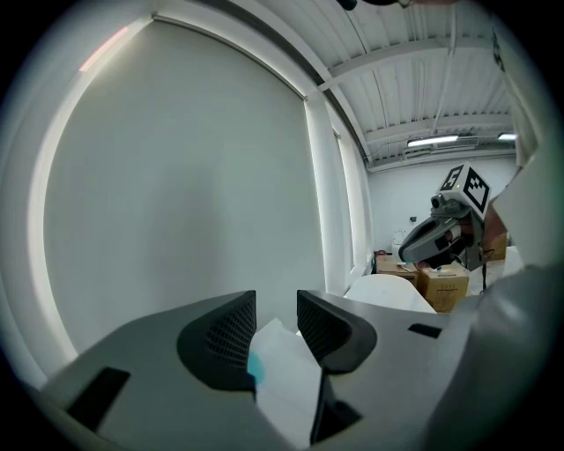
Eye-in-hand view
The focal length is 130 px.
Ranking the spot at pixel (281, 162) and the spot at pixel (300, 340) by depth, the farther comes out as the spot at pixel (281, 162).
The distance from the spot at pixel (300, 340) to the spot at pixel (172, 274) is 472 millimeters.
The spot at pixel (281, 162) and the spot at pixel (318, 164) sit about 533 millimeters from each other.
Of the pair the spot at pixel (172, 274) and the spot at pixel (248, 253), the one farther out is the spot at pixel (248, 253).
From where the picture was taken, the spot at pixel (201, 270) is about 406 millimeters away.
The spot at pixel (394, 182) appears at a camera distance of 3267 millimeters.
